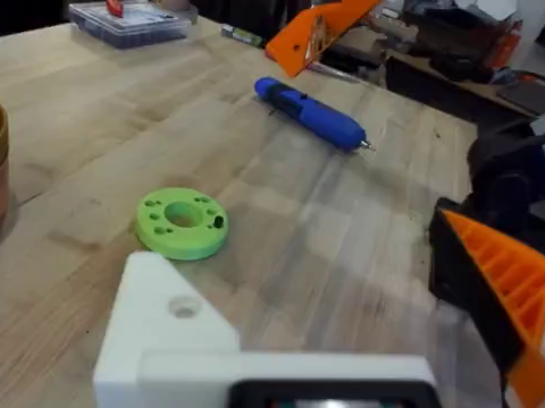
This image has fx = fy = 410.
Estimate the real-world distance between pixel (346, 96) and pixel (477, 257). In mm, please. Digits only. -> 686
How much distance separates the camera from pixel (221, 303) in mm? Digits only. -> 346
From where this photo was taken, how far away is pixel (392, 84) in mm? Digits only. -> 1574
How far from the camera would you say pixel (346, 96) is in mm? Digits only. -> 831
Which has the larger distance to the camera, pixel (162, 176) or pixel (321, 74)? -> pixel (321, 74)
